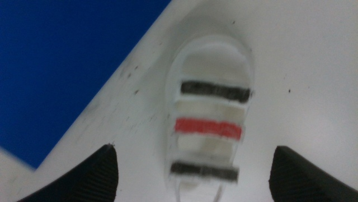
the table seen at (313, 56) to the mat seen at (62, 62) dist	17 cm
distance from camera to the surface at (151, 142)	19 cm
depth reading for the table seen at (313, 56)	17 cm
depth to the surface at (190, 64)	15 cm
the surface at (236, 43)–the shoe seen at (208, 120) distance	5 cm
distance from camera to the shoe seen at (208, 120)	15 cm
